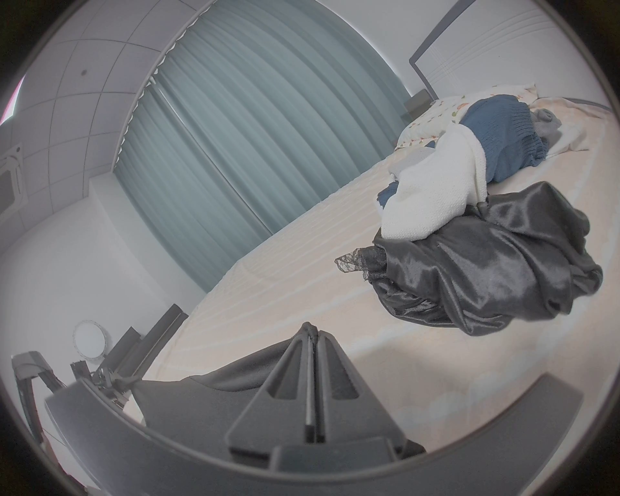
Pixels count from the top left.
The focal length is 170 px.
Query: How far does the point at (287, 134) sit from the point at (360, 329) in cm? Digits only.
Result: 150
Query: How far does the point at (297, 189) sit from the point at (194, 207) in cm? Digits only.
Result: 124
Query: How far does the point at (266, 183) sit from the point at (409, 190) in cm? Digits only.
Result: 147
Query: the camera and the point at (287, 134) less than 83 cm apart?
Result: No.
